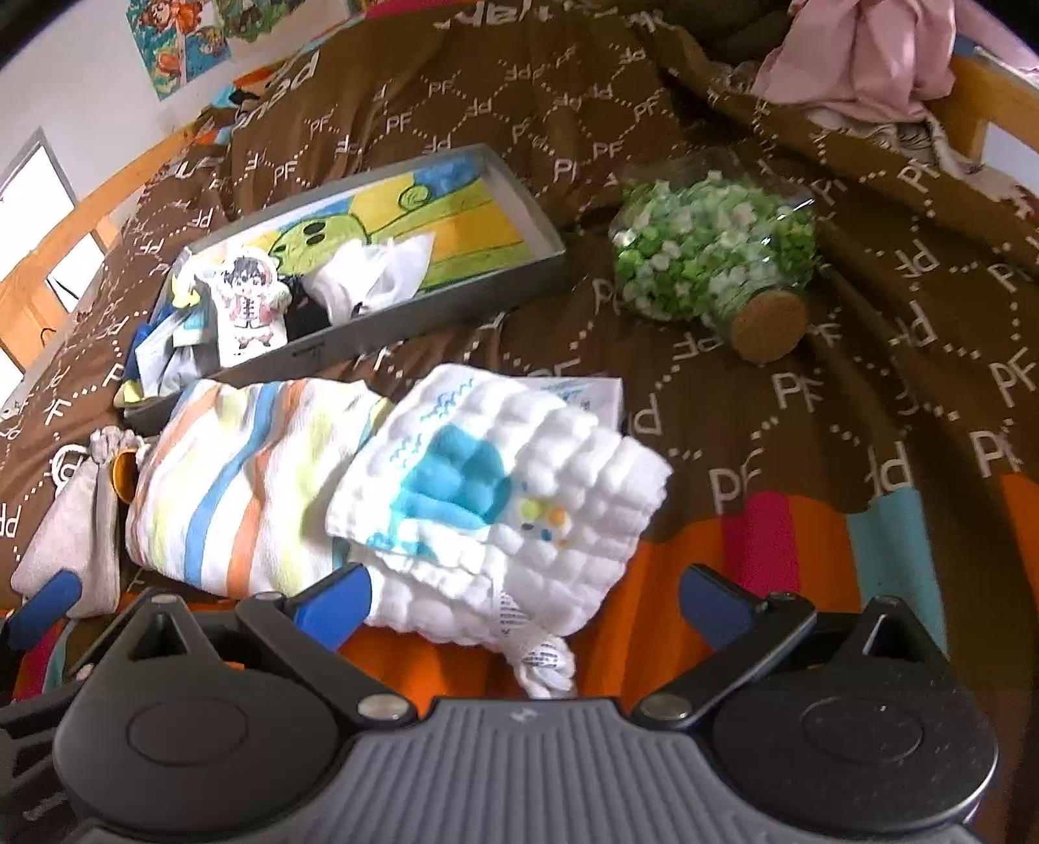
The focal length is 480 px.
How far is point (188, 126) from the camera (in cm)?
64.2
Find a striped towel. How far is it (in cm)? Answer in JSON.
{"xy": [239, 479], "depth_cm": 19.0}
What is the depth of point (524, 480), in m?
0.18
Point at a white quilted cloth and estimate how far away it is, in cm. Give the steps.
Location: (495, 511)
Opposite edges: (354, 458), (615, 582)
Span in the image = sqrt((615 - 354)^2 + (582 - 458)^2) = 289 px
Physical span ≈ 11.4 cm
Depth = focal length * physical span / span in the image = 480 * 11.4 / 289 = 18.9 cm
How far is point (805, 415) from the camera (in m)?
0.21
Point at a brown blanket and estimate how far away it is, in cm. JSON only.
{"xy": [849, 470], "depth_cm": 18.7}
